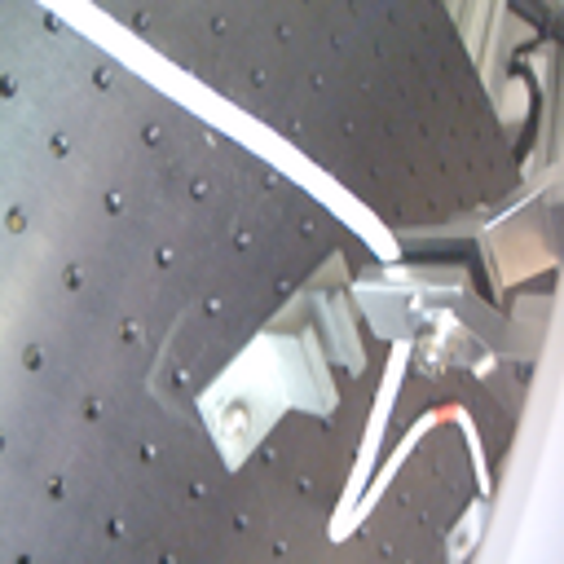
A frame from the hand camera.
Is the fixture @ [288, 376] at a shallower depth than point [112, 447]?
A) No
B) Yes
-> A
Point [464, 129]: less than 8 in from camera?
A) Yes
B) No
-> B
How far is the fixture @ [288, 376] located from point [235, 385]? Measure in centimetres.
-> 2.2 cm.
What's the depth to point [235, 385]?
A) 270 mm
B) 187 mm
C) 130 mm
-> B
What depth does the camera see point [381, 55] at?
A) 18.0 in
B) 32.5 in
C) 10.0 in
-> C
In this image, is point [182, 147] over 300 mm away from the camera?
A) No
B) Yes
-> A
